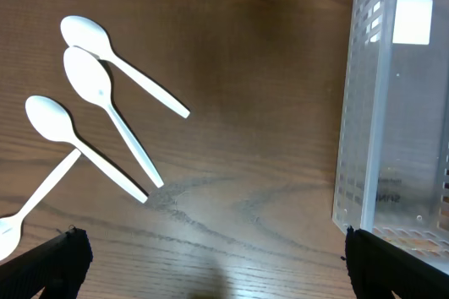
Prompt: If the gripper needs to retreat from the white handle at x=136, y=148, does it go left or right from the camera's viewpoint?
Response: right

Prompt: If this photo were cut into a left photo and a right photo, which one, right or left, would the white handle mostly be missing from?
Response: right

